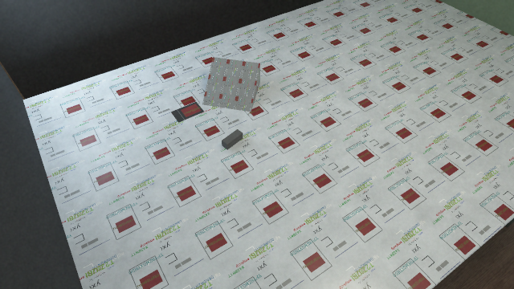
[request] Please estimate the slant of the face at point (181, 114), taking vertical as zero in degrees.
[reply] 90
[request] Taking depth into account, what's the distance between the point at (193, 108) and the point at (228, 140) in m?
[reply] 0.195
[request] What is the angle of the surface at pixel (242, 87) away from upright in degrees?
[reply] 60
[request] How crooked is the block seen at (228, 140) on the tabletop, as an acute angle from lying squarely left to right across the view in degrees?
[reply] 46
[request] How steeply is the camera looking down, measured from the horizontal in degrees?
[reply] 49
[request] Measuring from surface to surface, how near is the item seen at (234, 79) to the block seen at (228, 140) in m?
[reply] 0.101
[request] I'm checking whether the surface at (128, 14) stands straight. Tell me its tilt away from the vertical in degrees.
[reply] 0
